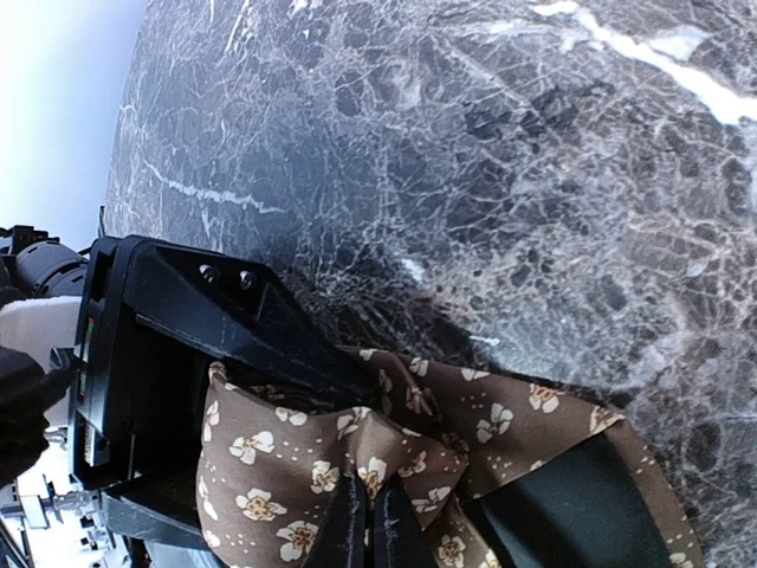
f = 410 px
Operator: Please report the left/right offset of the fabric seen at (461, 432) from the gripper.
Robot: 0.9 inches right
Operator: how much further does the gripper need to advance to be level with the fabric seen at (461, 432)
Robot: 0.4 inches
